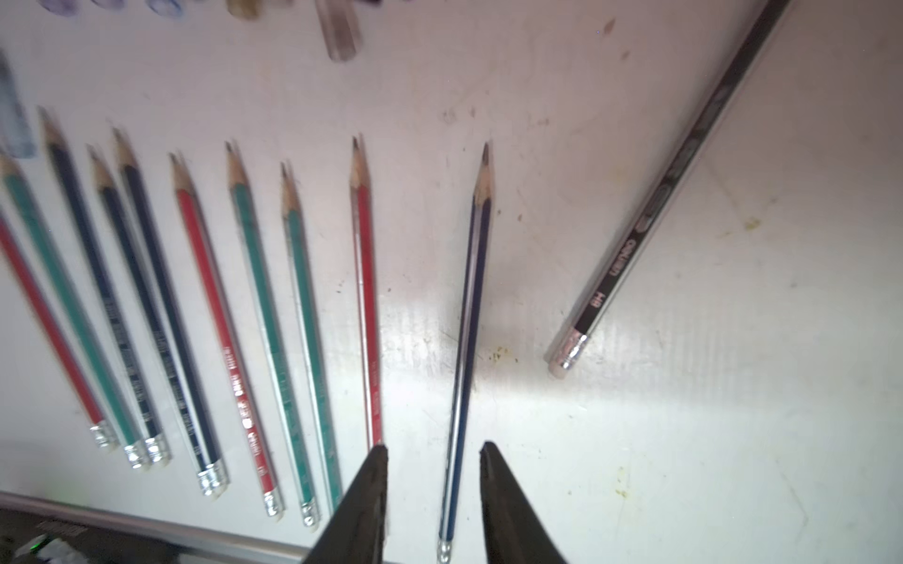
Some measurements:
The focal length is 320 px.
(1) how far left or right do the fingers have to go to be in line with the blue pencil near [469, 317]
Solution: Right: 1.2 centimeters.
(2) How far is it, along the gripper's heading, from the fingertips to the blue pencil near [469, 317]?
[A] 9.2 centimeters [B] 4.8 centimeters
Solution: [B] 4.8 centimeters
